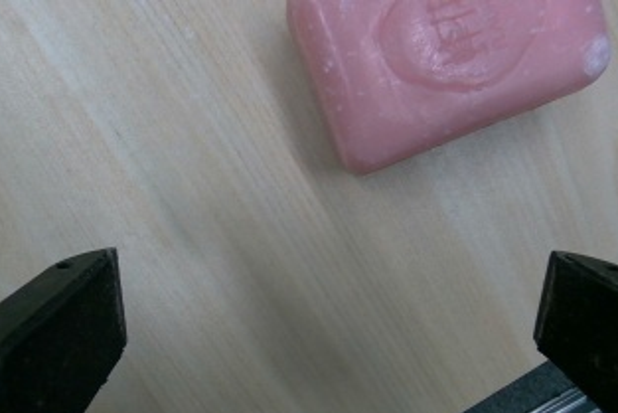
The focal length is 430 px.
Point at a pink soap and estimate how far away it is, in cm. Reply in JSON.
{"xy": [447, 68], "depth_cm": 11.0}
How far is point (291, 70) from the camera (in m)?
0.134
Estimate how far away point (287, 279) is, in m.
0.146
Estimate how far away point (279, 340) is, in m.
0.150
